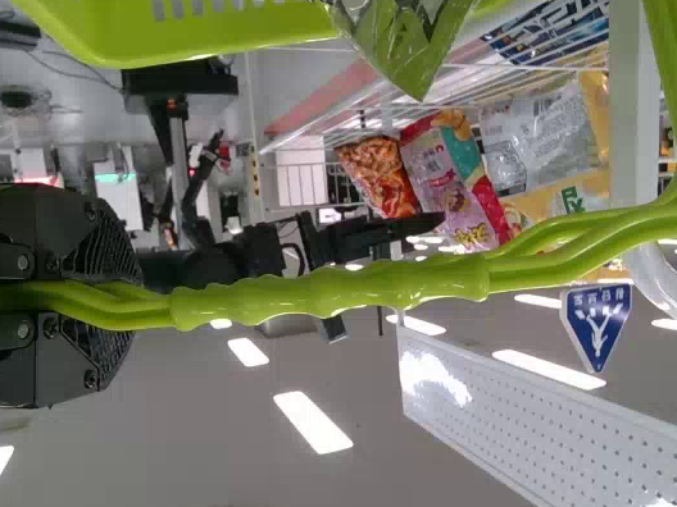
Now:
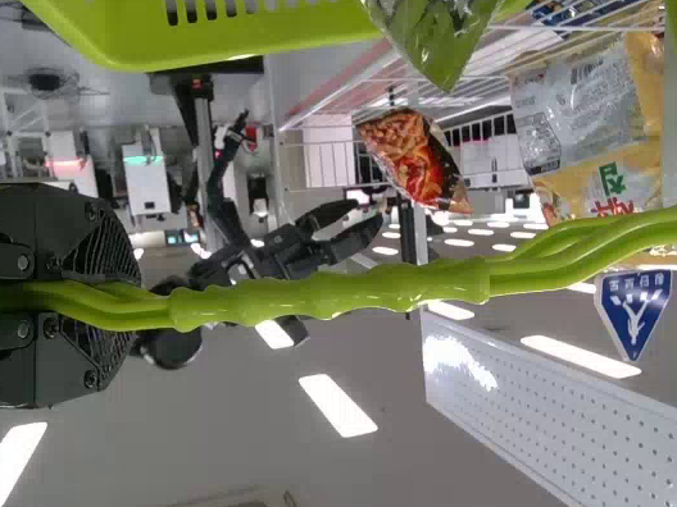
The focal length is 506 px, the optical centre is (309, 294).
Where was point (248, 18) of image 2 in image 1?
moved
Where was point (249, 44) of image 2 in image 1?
moved
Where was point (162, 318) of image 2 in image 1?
moved
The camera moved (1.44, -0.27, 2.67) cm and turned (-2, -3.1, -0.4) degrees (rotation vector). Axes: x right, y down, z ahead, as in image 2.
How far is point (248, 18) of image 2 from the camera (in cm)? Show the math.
Match in image 1: it moved, so can't triangulate
Estimated depth ≈ 31.3 cm
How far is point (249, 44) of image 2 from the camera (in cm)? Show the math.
Match in image 1: it moved, so can't triangulate
Estimated depth ≈ 31.6 cm
